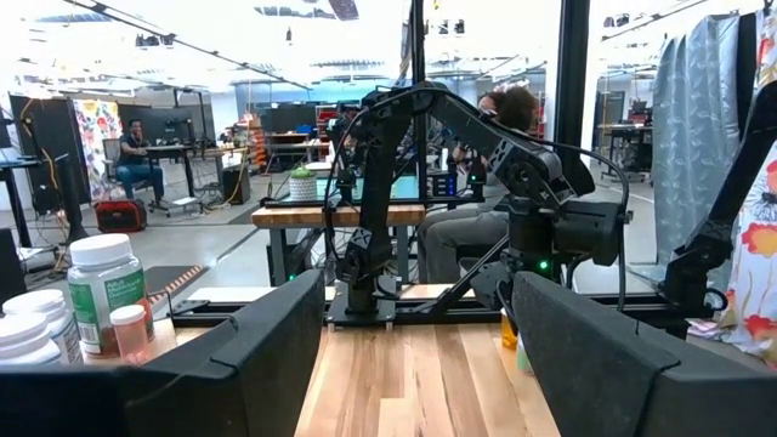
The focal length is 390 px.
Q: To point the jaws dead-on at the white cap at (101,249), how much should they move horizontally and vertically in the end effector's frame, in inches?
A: 11.7 inches to the left, 4.0 inches down.
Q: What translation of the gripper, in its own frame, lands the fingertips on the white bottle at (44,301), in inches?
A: 12.2 inches to the left, 4.9 inches down, 7.6 inches forward.
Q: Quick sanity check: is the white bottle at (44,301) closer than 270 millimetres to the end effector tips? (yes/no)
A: No.
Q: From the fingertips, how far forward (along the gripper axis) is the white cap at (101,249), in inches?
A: 10.0 inches.
